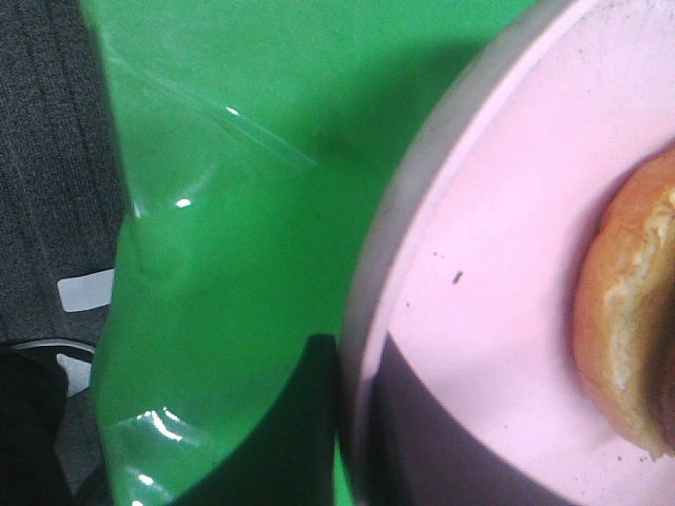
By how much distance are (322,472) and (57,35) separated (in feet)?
2.501

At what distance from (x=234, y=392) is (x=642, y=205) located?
15.1cm

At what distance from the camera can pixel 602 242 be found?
0.140m

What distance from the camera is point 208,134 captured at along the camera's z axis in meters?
0.171

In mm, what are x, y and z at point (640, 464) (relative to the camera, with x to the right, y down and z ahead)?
(92, 70, 162)

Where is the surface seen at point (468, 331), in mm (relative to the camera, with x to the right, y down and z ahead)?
(32, 24, 130)

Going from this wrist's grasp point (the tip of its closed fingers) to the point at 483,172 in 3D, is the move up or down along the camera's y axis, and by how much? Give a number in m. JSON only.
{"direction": "up", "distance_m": 0.045}

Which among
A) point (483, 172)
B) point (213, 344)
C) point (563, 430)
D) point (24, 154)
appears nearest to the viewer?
point (483, 172)

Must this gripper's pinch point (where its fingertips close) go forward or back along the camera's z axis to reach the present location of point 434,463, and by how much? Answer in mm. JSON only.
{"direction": "back", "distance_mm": 50}

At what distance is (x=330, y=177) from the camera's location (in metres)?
0.194

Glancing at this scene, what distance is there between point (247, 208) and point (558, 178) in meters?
0.101

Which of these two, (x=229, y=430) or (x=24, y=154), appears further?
(x=24, y=154)

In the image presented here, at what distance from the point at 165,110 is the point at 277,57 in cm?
4.0

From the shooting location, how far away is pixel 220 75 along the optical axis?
16.8cm

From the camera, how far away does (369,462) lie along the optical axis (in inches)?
2.75

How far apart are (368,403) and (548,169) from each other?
0.240 ft

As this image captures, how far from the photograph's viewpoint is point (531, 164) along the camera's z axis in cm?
12.2

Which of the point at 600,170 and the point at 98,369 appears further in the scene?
the point at 98,369

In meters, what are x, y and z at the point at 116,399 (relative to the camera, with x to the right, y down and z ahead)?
(-0.076, 0.057, 0.182)

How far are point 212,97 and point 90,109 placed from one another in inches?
25.09

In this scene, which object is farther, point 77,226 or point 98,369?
point 77,226

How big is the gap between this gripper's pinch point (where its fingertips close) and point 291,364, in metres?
0.094

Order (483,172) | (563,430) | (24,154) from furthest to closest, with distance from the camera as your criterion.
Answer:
(24,154)
(563,430)
(483,172)

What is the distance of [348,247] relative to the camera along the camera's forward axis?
0.680 feet

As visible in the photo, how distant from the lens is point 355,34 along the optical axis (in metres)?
0.181

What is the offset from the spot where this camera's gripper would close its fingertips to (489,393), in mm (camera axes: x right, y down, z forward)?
(39, 10, 18)

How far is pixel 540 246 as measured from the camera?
0.135 meters
